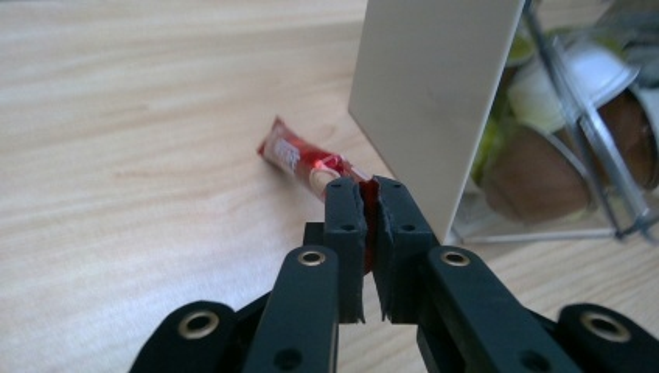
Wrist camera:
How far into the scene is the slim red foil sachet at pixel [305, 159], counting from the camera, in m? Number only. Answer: 0.173
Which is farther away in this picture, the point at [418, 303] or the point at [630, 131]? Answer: point at [630, 131]
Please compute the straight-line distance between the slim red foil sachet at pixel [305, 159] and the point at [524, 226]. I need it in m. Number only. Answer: 0.110
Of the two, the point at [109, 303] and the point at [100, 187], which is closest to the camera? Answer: point at [109, 303]
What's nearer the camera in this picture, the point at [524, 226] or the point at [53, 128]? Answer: point at [524, 226]
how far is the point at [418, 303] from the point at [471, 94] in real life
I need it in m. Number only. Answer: 0.104
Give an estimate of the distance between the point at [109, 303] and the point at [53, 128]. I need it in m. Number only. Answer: 0.129
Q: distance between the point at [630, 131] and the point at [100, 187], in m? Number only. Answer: 0.261
